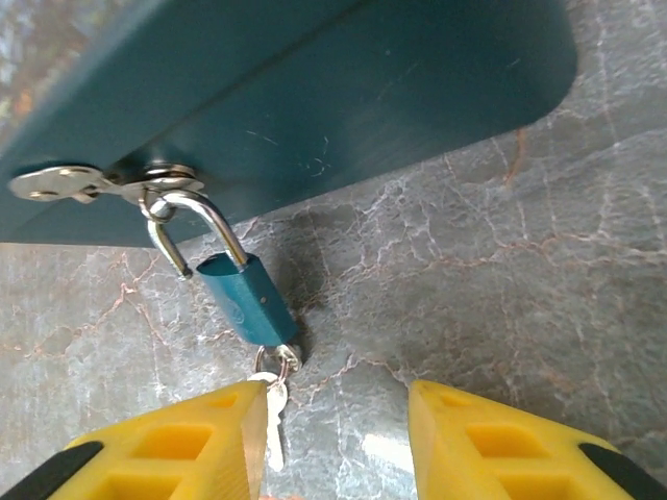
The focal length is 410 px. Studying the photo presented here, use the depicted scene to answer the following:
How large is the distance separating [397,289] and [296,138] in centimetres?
4.7

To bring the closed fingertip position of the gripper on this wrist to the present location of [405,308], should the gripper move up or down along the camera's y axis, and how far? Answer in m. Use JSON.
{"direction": "up", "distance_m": 0.019}

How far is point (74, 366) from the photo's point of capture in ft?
0.745

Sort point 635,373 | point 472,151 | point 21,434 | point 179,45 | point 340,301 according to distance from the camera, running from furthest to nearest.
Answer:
point 21,434 → point 340,301 → point 472,151 → point 635,373 → point 179,45

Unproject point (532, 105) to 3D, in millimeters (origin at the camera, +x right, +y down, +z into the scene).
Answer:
(38, -28, 80)

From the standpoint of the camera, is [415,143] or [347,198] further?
[347,198]

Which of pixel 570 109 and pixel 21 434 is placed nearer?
pixel 570 109

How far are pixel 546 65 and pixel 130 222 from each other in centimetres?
11.4

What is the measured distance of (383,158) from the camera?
0.098 meters

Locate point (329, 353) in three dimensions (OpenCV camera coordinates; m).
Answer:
(-0.002, 0.031, 0.117)

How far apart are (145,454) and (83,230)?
82 millimetres

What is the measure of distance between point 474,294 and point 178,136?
0.231 feet

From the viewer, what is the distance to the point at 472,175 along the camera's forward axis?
0.309ft

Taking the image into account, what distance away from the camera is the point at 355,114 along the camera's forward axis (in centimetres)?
7.4

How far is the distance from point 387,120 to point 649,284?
5.7 centimetres

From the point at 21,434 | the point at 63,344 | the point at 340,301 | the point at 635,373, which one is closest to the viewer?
the point at 635,373

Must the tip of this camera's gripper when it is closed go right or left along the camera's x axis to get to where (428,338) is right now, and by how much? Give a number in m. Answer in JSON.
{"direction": "right", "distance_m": 0.022}

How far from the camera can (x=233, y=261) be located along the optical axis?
10.4 cm

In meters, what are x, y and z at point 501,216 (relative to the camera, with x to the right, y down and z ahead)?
(0.036, -0.007, 0.090)

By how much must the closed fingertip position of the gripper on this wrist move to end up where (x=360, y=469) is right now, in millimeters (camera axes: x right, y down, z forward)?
(6, 25, 16)

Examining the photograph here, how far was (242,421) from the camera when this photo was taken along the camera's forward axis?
73mm

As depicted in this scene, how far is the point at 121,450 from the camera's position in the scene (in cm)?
6.3

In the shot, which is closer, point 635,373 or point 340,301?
point 635,373

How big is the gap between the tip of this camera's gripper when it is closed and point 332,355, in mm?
24

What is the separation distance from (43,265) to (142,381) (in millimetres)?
144

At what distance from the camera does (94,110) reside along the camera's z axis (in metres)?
0.062

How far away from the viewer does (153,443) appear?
2.75 inches
